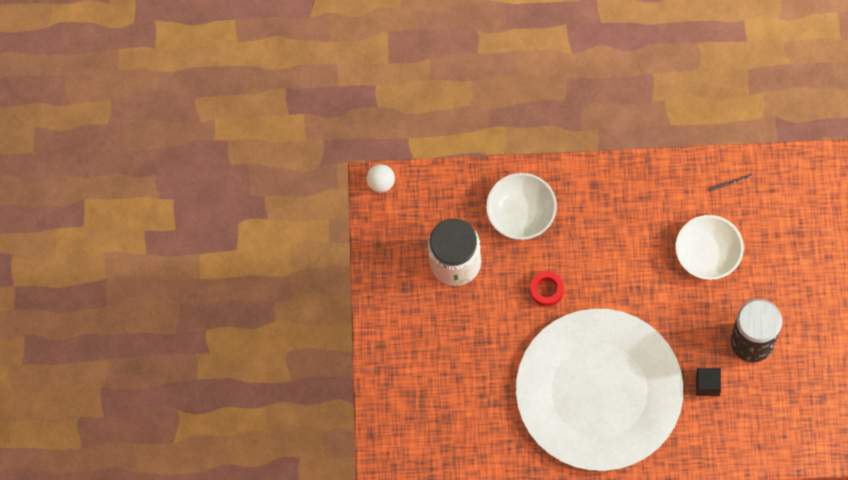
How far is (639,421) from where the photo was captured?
354.7 centimetres

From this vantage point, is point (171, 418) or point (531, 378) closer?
point (531, 378)

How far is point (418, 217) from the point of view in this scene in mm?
3668

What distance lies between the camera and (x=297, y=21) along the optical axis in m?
4.733

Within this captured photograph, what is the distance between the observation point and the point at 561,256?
363.8 centimetres

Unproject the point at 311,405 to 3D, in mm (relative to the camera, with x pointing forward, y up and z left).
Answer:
(4489, -313, 212)

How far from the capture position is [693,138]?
15.155 feet

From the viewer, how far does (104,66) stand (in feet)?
15.491

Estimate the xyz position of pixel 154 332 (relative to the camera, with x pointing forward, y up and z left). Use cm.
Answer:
(454.7, -17.7, 51.6)

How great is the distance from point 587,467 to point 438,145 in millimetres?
1253

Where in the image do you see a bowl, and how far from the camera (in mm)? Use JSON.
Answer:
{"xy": [521, 206], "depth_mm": 3661}

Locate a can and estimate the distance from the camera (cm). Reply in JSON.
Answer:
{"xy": [756, 330], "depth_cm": 346.2}

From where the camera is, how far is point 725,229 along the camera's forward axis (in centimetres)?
362.2

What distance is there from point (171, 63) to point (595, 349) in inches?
57.36

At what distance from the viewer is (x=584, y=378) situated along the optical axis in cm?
357.3

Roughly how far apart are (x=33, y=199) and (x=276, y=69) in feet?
1.773

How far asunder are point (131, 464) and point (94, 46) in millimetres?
857
